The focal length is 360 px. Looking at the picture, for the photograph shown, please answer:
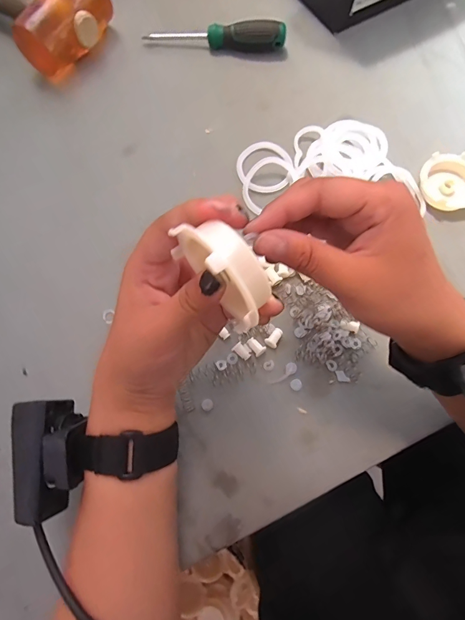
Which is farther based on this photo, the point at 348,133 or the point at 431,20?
the point at 431,20

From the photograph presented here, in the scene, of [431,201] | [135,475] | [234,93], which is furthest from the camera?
[234,93]

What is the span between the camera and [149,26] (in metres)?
0.423

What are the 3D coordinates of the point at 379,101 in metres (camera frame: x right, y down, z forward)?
(0.160, -0.226, 0.386)

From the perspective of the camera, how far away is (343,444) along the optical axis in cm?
28.4

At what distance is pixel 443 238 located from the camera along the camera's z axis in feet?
1.118

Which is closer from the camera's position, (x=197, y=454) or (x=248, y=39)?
(x=197, y=454)

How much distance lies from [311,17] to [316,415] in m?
0.458

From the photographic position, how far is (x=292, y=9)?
1.398 ft

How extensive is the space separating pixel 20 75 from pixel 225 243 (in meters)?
0.412

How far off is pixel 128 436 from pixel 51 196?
0.833 feet

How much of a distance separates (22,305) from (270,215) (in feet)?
0.860

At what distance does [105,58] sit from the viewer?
0.408m

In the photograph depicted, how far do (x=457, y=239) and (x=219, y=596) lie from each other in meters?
0.662

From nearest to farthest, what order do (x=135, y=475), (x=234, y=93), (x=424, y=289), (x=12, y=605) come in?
(x=424, y=289) → (x=135, y=475) → (x=12, y=605) → (x=234, y=93)

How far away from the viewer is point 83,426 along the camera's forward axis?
226 millimetres

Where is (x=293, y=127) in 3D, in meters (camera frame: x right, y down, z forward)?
(0.065, -0.195, 0.380)

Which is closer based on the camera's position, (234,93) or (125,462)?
(125,462)

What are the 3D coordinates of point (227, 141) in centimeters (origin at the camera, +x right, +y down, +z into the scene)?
(-0.5, -17.8, 37.7)

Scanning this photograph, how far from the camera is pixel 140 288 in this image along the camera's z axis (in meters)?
0.200

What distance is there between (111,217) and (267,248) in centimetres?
22.3

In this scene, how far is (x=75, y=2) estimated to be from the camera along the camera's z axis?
1.200 feet

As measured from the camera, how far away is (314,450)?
0.927ft
